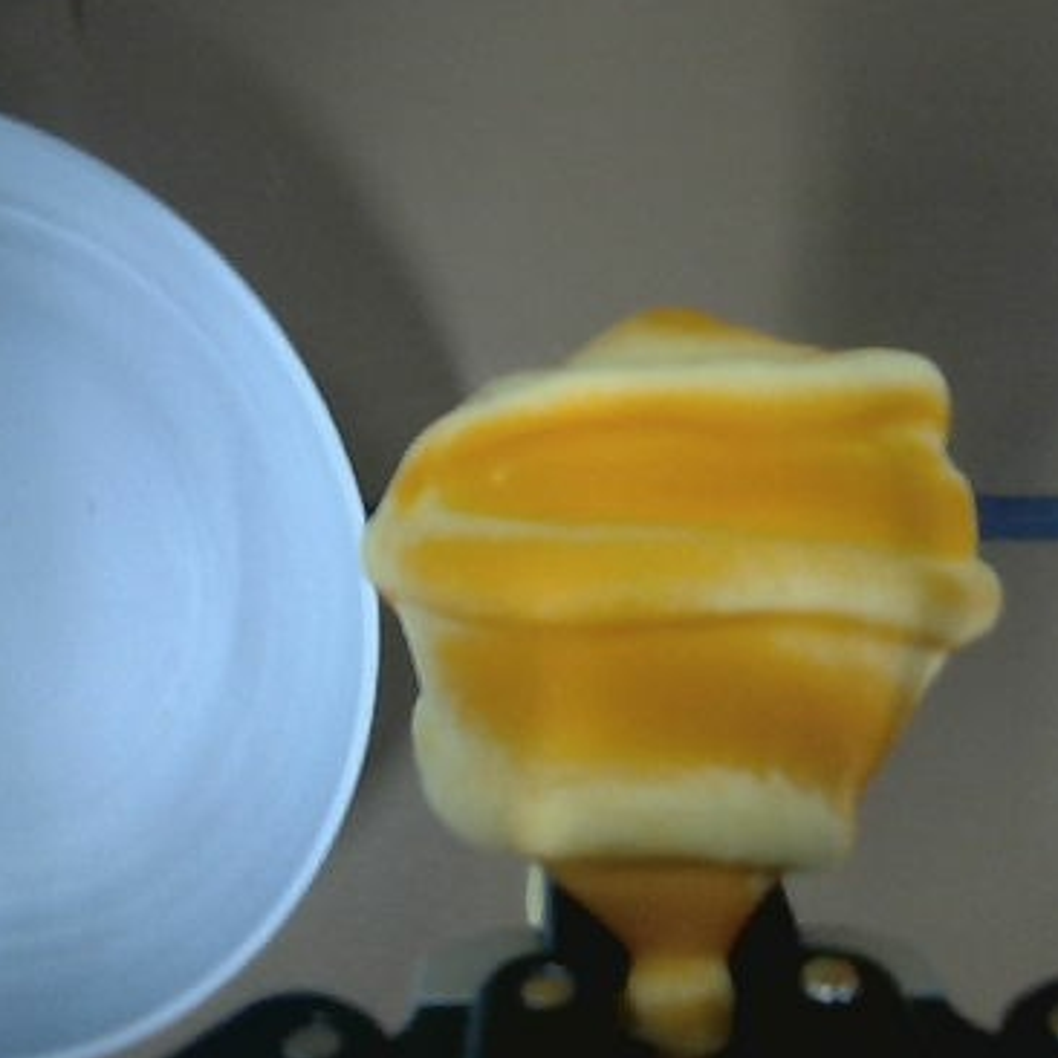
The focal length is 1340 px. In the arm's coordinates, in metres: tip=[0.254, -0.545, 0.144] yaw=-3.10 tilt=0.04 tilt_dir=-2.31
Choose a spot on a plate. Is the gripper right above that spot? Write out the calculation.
Plate: pixel (1, 611)
Where the gripper would land: (648, 875)
Offset right in the image ≈ -0.126 m
Offset up in the image ≈ 0.005 m
Image right, in the arm's axes = (cos(yaw), sin(yaw)) = (cos(-3.10), sin(-3.10)) = (-0.999, -0.042)
Image up, in the arm's axes = (-sin(yaw), cos(yaw)) = (0.042, -0.999)
Move = offset right × image right + offset up × image up = -0.126 × (-0.999, -0.042) + 0.005 × (0.042, -0.999) = (0.126, 0.000) m
Target = tip + move = (0.254, -0.545) + (0.126, 0.000) = (0.380, -0.545) m
Length of the move = √(0.126² + 0.000²) = 0.126 m
Lined up (within 0.02 m)? 0.126 ≥ 0.02, so no
